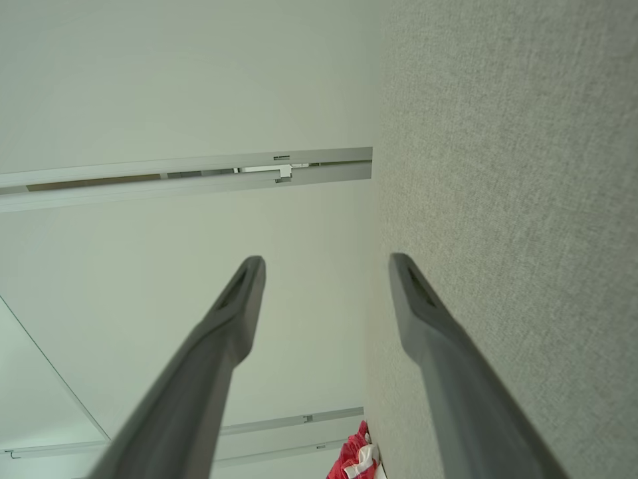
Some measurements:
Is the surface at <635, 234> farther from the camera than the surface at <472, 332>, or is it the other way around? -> the surface at <472, 332>
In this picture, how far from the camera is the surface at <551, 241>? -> 14.1 cm
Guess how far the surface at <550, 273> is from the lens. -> 14.3 cm
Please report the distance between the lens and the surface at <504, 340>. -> 17.8 cm
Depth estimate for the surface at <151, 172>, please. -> 71.9 cm
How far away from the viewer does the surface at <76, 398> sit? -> 104.2 cm
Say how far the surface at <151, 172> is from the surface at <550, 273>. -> 76.2 cm
